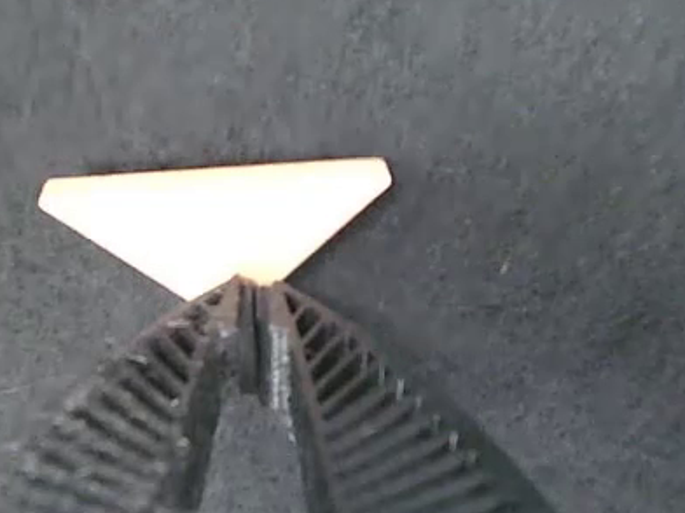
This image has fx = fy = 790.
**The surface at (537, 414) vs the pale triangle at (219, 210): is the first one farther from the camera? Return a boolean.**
True

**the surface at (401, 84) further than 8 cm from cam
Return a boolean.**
True

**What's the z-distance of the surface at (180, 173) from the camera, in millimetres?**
112 mm.

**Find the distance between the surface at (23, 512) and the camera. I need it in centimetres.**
8.3 cm.

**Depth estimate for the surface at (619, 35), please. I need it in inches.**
4.2 in.

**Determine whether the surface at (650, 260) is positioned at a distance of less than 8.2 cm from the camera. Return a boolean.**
False

